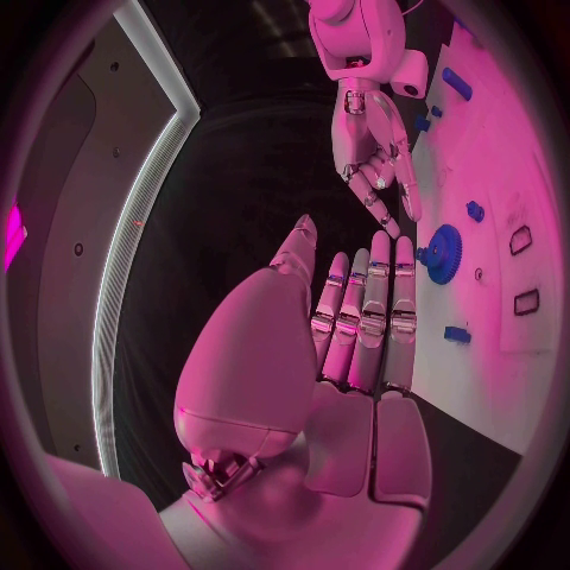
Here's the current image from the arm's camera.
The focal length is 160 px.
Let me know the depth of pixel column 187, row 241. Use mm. I'd estimate 717 mm.
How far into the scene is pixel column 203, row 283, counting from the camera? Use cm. Pixel column 203, row 283 sits about 64.0 cm away.
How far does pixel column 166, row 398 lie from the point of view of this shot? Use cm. Roughly 56.5 cm from the viewpoint.
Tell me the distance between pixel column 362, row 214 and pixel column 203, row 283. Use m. I get 0.677 m.
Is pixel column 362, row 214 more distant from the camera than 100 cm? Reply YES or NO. NO
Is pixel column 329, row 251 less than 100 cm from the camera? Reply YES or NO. YES
